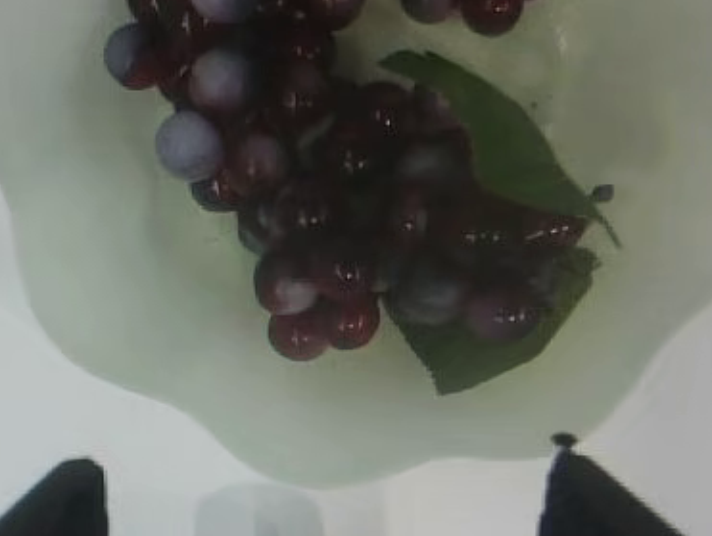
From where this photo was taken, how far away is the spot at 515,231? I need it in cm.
23.7

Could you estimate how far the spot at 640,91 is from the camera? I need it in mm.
288

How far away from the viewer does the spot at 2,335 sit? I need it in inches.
11.6

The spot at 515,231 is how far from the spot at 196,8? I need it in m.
0.099

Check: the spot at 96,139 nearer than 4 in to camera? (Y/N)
N

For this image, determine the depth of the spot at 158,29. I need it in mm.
256

